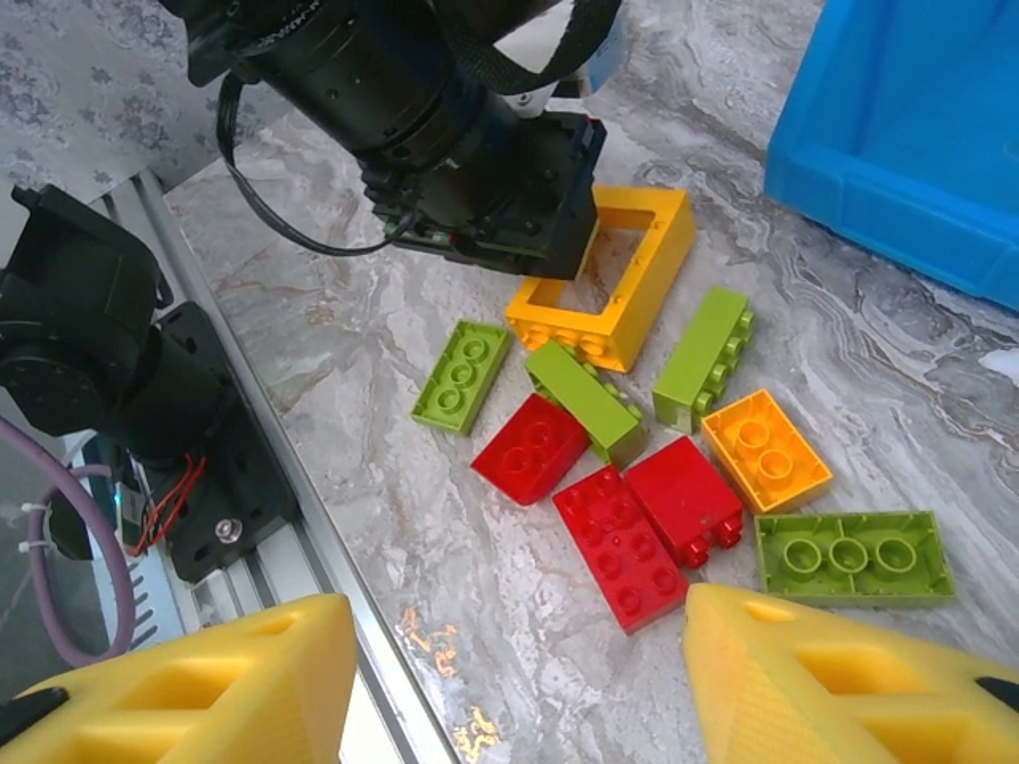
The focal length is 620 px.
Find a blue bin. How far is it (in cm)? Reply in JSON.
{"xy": [908, 129], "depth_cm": 34.8}
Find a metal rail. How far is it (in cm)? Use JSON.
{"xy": [290, 567], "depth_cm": 31.8}
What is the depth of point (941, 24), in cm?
32.3
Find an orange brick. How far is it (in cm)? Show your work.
Location: (765, 451)
Endpoints: (731, 405), (799, 501)
Span in pixels = sqrt((799 - 731)^2 + (501 - 405)^2) = 118 px
Physical span ≈ 4.9 cm
Distance = focal length * physical span / span in pixels = 620 * 4.9 / 118 = 25.7 cm
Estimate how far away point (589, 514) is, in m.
0.27
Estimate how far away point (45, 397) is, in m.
0.27
